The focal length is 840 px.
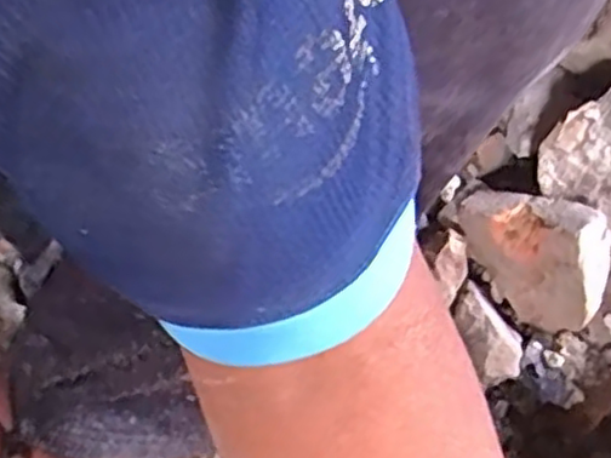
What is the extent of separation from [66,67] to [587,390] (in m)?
0.47

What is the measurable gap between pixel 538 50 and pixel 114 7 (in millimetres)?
142

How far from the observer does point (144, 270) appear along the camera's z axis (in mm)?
215

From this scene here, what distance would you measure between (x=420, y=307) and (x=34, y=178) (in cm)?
11.3

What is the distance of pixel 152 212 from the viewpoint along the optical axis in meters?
0.20

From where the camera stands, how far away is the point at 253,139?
184 millimetres

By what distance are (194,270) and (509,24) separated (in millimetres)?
116

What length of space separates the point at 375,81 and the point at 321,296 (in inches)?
2.24

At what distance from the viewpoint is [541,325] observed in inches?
22.53

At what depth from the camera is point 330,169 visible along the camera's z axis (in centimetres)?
20.0

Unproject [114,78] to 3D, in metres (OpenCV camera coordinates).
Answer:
(-0.037, -0.030, 0.170)

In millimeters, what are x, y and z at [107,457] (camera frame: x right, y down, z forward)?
(-112, 131, 485)

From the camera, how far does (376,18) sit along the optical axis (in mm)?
204

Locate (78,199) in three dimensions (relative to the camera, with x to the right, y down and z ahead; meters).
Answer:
(-0.052, -0.007, 0.199)

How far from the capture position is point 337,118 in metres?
0.20

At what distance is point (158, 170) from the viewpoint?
0.19 m

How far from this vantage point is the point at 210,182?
18.8 cm
